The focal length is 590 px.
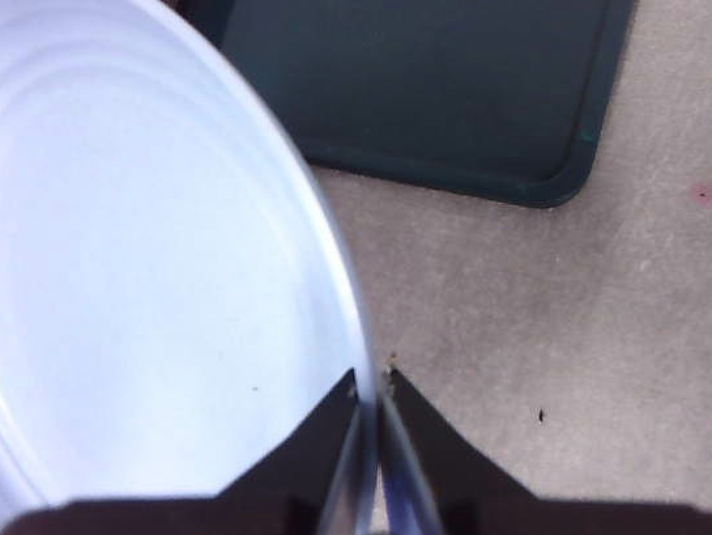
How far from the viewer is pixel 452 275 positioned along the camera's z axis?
12.22 inches

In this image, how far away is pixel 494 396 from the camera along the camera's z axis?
293mm

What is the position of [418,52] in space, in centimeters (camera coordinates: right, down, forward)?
(3.6, -12.2, 33.6)

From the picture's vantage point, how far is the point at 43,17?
0.154 meters

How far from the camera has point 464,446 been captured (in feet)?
0.309

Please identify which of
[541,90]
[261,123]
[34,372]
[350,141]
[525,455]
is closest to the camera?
[261,123]

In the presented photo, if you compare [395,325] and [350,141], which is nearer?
[395,325]

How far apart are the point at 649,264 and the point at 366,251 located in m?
0.144

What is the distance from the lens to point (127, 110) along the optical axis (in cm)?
16.0

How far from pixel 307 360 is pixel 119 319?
0.071m

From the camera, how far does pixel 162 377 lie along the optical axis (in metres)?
0.186

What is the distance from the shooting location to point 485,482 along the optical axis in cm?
8.3

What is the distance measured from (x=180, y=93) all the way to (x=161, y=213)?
3.6 cm

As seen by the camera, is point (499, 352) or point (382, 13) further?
point (382, 13)

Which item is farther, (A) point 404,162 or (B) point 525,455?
(A) point 404,162

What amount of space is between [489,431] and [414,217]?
11.8cm

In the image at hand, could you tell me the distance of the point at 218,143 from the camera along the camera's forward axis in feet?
0.488

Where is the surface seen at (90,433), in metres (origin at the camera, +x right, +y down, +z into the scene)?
(-0.089, 0.056, 0.201)

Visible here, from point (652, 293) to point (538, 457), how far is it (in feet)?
0.316

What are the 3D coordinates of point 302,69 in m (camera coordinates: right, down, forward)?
(-0.032, -0.118, 0.355)

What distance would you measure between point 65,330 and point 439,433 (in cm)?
14.8

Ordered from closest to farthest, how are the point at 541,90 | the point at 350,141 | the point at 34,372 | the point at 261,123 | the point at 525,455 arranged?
the point at 261,123, the point at 34,372, the point at 525,455, the point at 541,90, the point at 350,141

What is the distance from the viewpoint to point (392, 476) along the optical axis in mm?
108
